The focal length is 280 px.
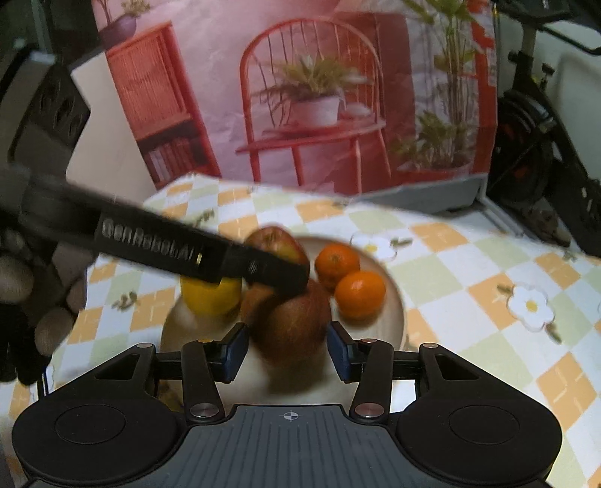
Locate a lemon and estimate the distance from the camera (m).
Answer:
(207,297), 0.224 m

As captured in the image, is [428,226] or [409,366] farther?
[428,226]

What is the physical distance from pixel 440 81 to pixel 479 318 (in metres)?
0.87

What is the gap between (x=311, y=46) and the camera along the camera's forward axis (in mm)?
595

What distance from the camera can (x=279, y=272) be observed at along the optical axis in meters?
0.14

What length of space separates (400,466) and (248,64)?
81.4cm

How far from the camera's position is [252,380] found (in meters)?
0.20

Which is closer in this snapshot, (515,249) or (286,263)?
(286,263)

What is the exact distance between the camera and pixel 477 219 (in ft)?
3.33

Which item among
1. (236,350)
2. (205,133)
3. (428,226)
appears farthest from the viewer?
(205,133)

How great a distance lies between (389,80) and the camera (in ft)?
2.22

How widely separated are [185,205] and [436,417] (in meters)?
0.49

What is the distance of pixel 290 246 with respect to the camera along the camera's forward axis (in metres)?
0.23

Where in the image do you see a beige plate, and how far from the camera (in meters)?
(397, 299), 0.204 meters

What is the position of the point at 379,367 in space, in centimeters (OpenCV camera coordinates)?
(2.8, 3.2, 8.0)

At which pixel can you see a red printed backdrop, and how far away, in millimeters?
(320,112), 729 millimeters

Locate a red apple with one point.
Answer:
(274,241)

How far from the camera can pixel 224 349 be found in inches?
4.09

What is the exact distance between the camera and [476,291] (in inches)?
8.59

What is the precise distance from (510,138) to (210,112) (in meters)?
1.11

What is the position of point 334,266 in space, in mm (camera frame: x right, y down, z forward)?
(39, 3, 235)
